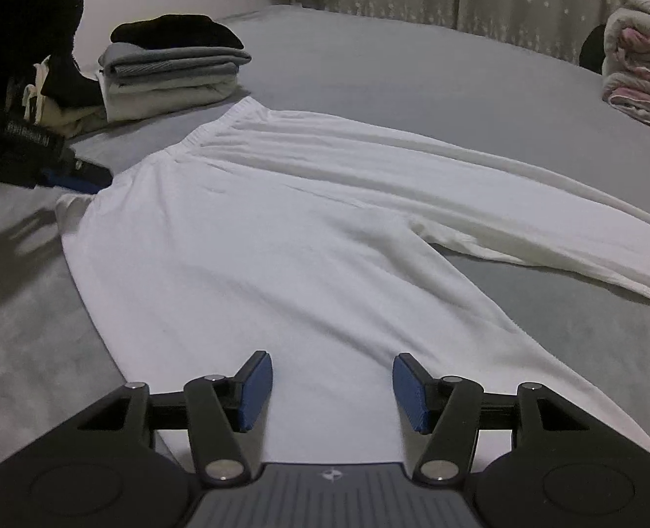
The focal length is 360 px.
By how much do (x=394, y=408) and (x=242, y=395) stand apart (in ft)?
0.24

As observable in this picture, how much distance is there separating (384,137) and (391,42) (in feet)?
2.09

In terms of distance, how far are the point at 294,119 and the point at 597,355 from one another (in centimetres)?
34.0

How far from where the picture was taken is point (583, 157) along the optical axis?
0.34 metres

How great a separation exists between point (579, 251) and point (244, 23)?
1.37 metres

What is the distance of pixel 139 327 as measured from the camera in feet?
0.57

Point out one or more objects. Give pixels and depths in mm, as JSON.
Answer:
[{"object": "grey bed cover", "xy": [427, 68], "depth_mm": 578}, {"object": "ribbed elastic waistband", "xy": [212, 129], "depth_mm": 341}]

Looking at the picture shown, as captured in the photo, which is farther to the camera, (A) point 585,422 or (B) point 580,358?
(B) point 580,358

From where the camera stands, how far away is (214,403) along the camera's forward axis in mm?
81

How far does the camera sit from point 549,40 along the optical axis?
5.263 feet

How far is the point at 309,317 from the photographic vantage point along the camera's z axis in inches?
7.00

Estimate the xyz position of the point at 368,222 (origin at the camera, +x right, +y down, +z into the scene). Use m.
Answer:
(0.026, -0.025, 0.218)

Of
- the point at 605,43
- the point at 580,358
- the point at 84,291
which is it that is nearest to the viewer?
the point at 580,358

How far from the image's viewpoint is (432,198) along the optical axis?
24.7cm

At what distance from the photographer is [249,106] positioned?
0.36 meters

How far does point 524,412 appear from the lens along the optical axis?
70mm

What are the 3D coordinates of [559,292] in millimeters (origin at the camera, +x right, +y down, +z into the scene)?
(142, 16, 190)

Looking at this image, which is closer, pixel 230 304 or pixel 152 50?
pixel 230 304
